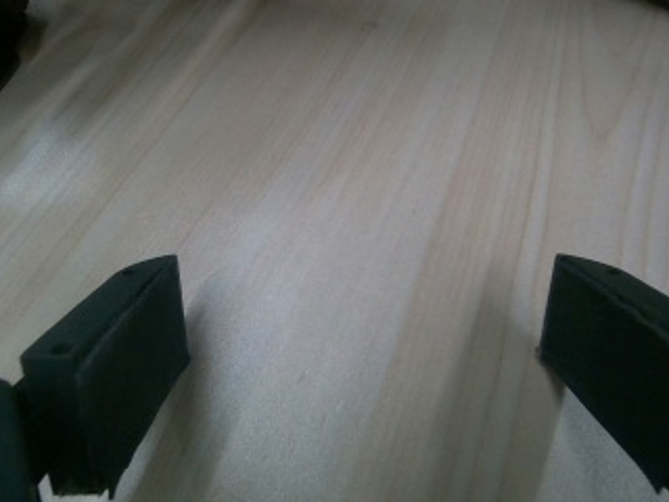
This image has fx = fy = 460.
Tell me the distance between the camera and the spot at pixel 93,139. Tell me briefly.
13.0 cm, roughly.
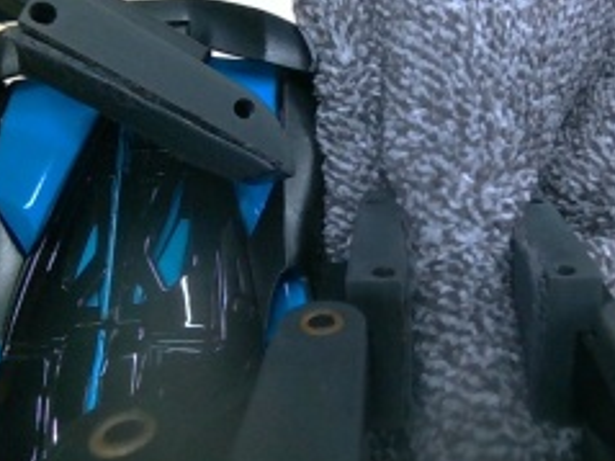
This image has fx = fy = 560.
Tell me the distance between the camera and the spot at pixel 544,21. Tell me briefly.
7.9 cm, roughly.
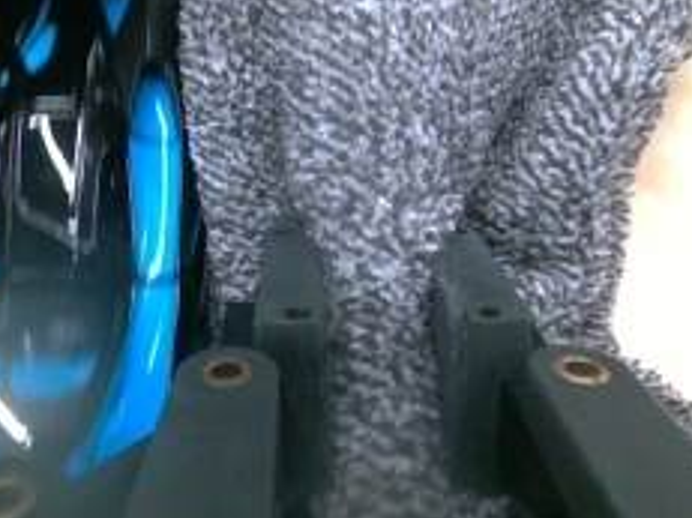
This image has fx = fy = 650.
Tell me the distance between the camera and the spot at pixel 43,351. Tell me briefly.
9.6 cm, roughly.
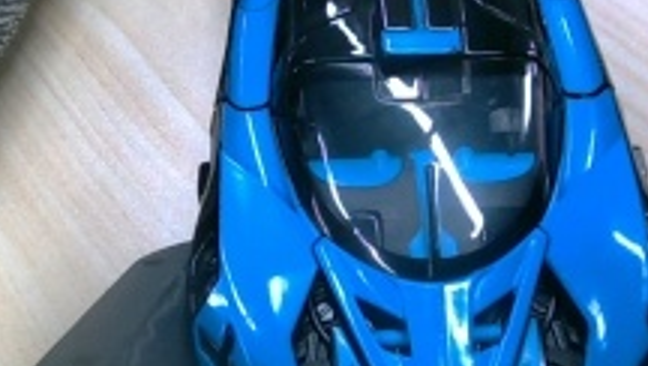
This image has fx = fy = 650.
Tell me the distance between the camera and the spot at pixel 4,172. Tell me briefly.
13.3 cm, roughly.
